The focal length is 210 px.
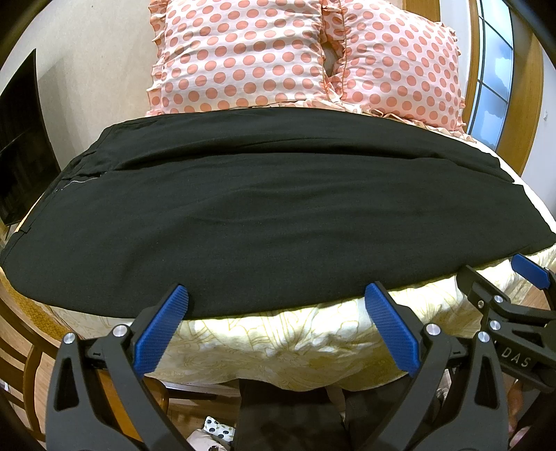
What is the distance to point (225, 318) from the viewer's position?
0.349 feet

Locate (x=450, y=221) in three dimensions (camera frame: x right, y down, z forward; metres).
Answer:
(0.160, -0.004, 0.150)

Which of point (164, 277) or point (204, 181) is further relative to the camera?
point (204, 181)

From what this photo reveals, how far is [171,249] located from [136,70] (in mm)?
716

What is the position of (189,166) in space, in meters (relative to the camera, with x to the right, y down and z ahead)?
(-0.101, -0.068, 0.222)

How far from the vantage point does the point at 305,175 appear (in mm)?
198

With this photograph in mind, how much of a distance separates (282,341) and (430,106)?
61.4 centimetres

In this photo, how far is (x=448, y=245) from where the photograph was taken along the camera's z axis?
12.8 cm

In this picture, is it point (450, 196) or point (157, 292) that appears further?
point (450, 196)

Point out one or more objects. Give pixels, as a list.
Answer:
- dark screen (21, 139)

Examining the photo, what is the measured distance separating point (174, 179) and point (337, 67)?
533 mm

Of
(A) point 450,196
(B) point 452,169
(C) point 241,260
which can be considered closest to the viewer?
(C) point 241,260

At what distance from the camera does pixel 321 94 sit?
43.2 centimetres

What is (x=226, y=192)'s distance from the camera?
0.578ft

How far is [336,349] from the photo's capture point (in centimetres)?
10.8

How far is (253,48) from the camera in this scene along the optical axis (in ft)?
1.19

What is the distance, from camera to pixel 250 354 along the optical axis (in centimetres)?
10.5

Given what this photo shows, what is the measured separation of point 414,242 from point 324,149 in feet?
0.51
